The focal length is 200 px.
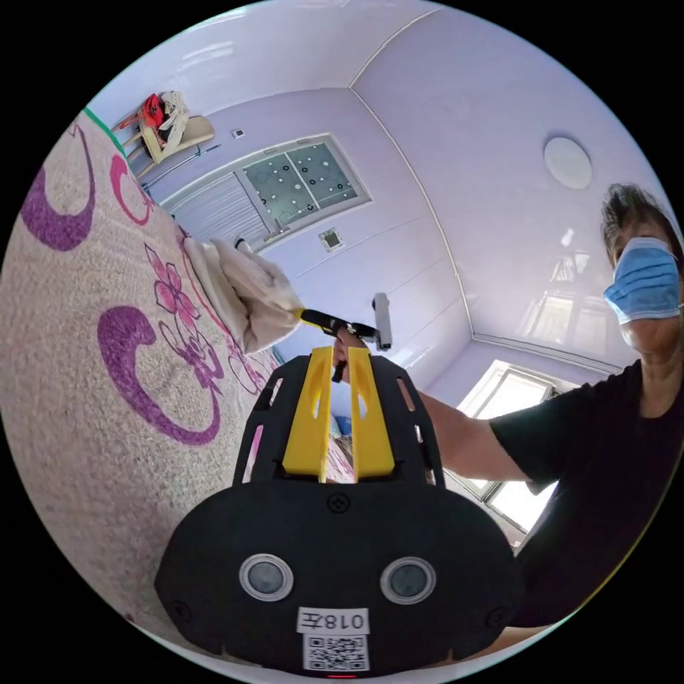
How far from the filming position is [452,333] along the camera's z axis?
2.383 metres

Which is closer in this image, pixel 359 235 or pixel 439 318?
pixel 359 235

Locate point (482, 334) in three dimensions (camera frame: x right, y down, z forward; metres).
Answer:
(1.950, -0.184, 2.441)

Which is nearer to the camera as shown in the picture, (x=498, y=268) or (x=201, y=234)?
(x=201, y=234)

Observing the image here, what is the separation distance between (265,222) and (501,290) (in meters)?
2.466

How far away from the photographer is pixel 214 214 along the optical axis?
3.814ft

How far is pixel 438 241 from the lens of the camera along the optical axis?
1998 mm

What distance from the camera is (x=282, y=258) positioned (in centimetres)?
145.7

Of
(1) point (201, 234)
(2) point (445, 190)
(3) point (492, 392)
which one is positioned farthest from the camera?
(3) point (492, 392)

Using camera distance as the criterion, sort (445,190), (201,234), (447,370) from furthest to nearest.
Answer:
(447,370)
(445,190)
(201,234)

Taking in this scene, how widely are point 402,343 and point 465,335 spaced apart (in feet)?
3.903

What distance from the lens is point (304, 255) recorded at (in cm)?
151.6

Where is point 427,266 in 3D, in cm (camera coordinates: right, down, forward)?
(92.6, -89.4, 200.5)

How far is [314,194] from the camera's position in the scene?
1434 mm

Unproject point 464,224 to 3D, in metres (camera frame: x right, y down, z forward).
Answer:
(1.276, -1.297, 1.654)

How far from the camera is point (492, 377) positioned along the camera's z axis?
78.65 inches

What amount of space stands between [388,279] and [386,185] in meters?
1.017

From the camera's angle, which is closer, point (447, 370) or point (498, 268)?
point (498, 268)

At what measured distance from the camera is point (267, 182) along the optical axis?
4.118 ft

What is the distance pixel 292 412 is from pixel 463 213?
2412 millimetres

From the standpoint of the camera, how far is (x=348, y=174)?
1.484m

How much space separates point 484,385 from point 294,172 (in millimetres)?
2935

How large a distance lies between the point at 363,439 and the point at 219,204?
188.2cm
